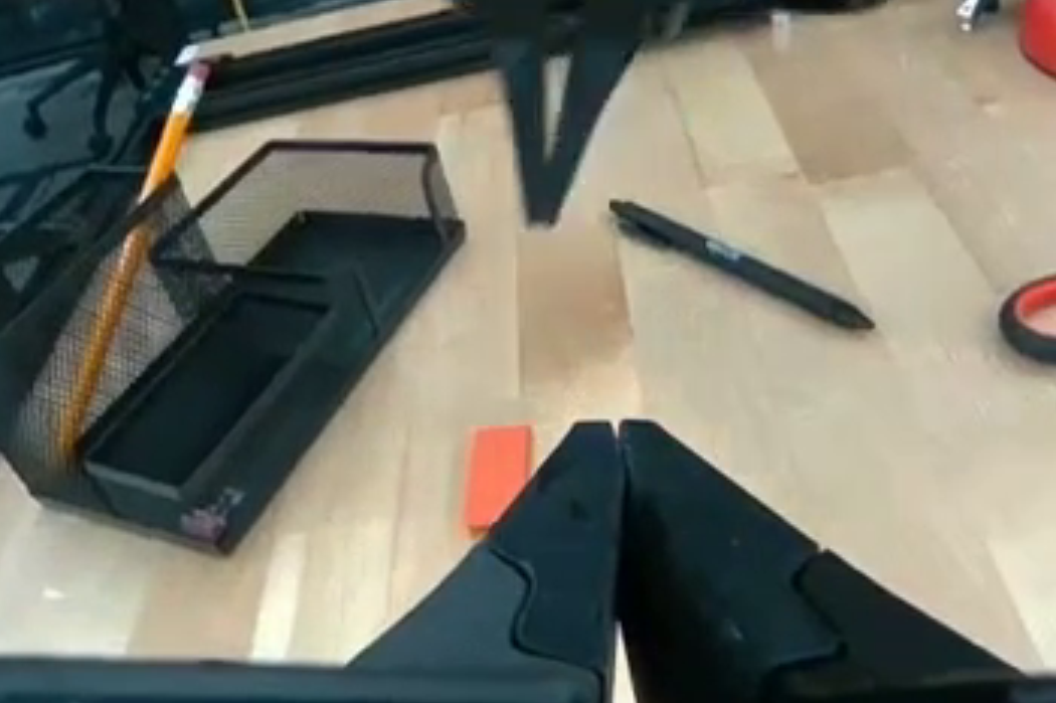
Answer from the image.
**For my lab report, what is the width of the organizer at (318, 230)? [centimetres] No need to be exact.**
Just about 14 cm.

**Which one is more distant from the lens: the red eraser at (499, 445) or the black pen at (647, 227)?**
It's the black pen.

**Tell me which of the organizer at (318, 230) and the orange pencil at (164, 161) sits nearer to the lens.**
The orange pencil is closer.

